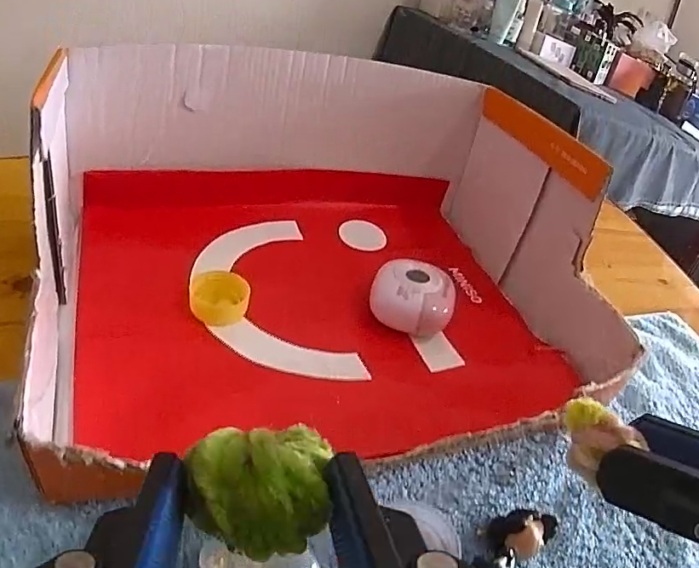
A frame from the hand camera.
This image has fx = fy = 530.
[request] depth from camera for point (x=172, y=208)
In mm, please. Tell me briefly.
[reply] 317 mm.
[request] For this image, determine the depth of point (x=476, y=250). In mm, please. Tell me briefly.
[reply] Estimated at 369 mm.
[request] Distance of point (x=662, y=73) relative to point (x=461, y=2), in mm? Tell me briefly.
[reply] roughly 692 mm
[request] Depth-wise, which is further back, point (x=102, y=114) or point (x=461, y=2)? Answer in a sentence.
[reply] Point (x=461, y=2) is further.
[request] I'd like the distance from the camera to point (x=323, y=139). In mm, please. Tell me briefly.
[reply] Approximately 335 mm.
